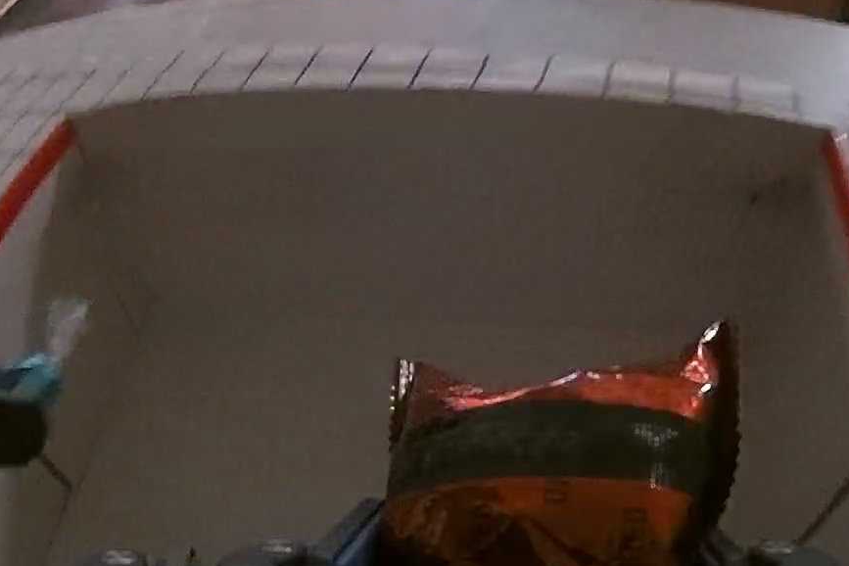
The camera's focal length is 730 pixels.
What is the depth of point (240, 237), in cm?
26.7
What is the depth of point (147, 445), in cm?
25.6
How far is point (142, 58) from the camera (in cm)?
45.6
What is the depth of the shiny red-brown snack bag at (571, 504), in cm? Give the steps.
True size ≈ 5.3 cm
Edge pixels: (386, 509), (726, 501)
Size in pixels = √((726 − 386)² + (509 − 501)²) = 340 px
Depth = focal length × true size / size in pixels = 730 × 5.3 / 340 = 11.4 cm
